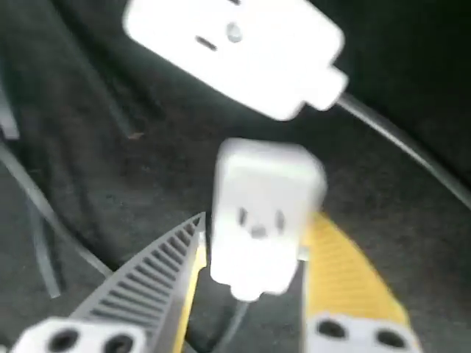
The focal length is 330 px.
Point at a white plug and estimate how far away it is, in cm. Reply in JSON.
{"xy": [270, 185], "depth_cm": 11.2}
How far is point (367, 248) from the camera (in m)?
0.14
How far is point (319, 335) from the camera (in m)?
0.07
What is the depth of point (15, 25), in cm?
13.8
